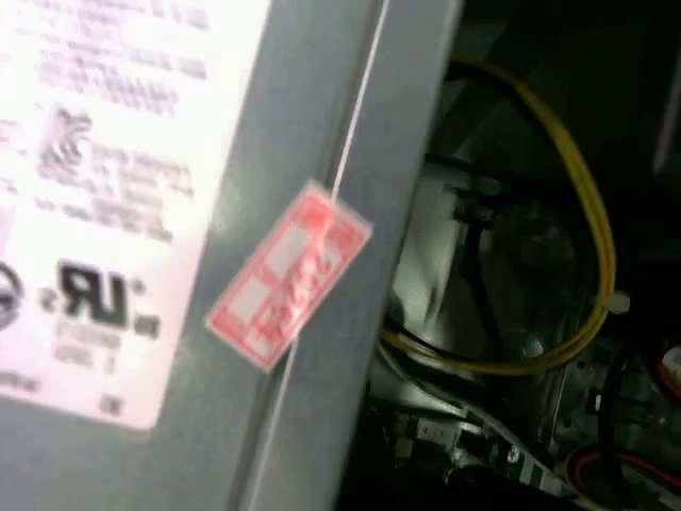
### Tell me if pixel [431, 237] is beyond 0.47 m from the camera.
no

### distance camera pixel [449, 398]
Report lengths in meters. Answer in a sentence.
Pixel [449, 398] lies at roughly 0.173 m from the camera.

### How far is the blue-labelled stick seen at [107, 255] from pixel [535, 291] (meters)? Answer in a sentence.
I don't see any blue-labelled stick in this image.

